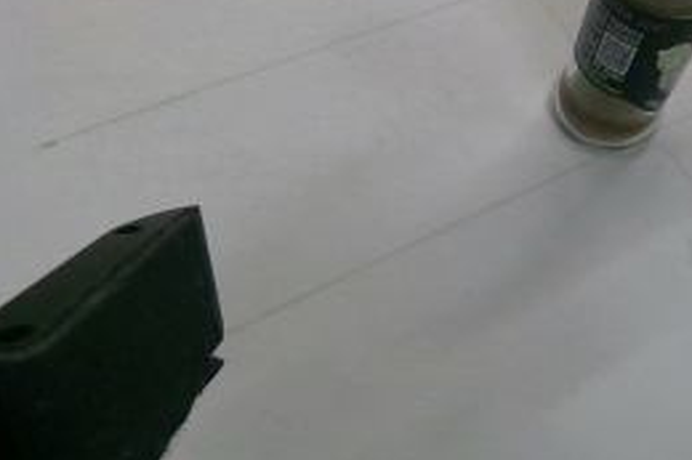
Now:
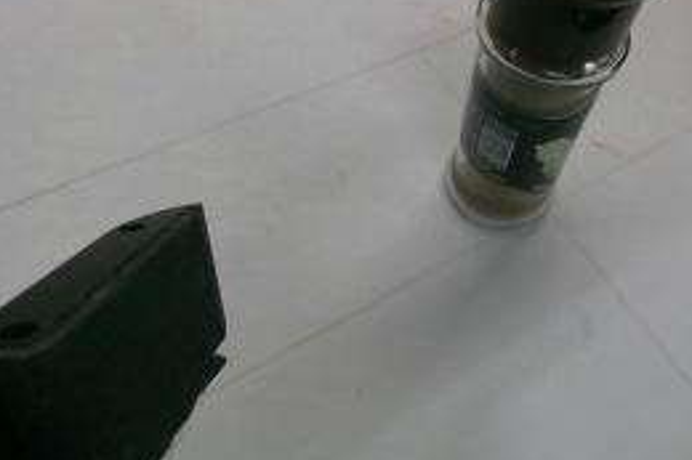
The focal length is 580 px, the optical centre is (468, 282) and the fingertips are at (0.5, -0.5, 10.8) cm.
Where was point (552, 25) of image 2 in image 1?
out of view
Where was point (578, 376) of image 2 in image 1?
[682, 293]
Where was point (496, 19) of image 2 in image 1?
out of view
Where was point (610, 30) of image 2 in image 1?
out of view
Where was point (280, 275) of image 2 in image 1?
[392, 182]
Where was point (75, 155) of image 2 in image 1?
[202, 67]
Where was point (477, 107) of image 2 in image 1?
[601, 11]
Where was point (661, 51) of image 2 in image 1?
out of view
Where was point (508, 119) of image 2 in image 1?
[634, 21]
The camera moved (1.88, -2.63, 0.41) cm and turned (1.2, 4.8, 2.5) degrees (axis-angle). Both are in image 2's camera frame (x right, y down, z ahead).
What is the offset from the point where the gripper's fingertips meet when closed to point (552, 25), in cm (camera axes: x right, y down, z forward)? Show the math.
Match in image 1: out of view, so can't triangulate
Depth by eye ≈ 13.7 cm
Right of the camera = (x − centre x) × depth / focal length = (552 − 468) × 13.7 / 580 = 2.0 cm
Down from the camera = (y − centre y) × depth / focal length = (25 − 282) × 13.7 / 580 = -6.1 cm
Offset = (right, down, depth) − fingertips = (2.0, -6.1, 13.7) − (0.5, -0.5, 10.8) = (1.5, -5.6, 2.9) cm
Would closing now pinch that exact spot? no
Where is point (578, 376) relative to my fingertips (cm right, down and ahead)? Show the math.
Match in image 1: (682, 293)
Lens distortion: small
Without the rotation = (682, 293) rotated by (-1.2, -4.8, -2.5) degrees = (629, 297)
Disparity in y = 297 − 376 = -79 px
Pixels from centre = 297 − 282 = 15 px
Depth = (focal length × move down − pixels from centre × move ahead) / disparity = (580 × (-2.63) − 15 × 0.41) / (-79) = (-1525.4 − 6.15) / (-79) = -1531.55 / (-79) = 19.4 cm
Right of the camera = (x − centre x) × depth / focal length = (578 − 468) × 19.4 / 580 = 3.7 cm
Down from the camera = (y − centre y) × depth / focal length = (376 − 282) × 19.4 / 580 = 3.1 cm
Offset = (right, down, depth) − fingertips = (3.7, 3.1, 19.4) − (0.5, -0.5, 10.8) = (3.2, 3.6, 8.6) cm
Would closing now pinch that exact spot? no
